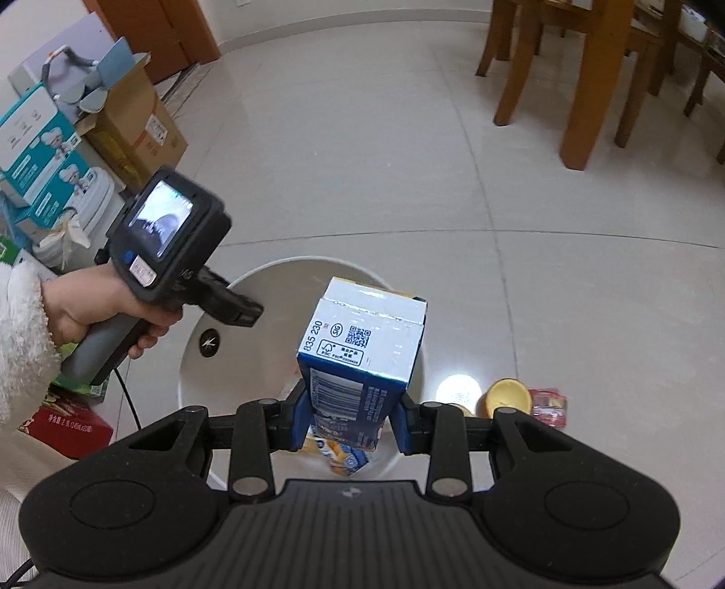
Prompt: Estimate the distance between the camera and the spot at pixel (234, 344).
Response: About 360 mm

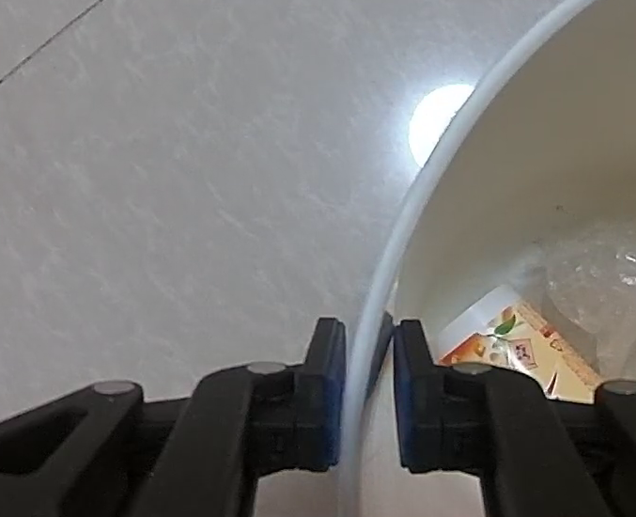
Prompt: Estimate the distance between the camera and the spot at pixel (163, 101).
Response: About 395 mm

